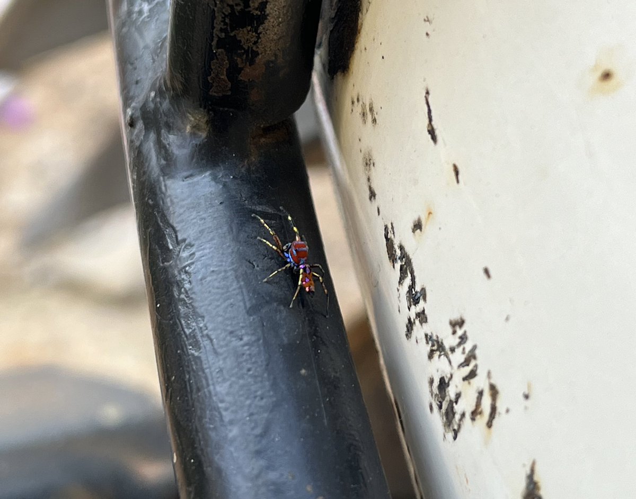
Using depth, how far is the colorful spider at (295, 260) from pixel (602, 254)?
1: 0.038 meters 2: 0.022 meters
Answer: 1
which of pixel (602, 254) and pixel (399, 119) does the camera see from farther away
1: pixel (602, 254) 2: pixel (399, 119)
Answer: 2
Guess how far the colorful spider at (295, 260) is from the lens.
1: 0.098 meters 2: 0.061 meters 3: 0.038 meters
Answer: 1
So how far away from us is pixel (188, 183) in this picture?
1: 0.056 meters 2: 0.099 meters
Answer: 2
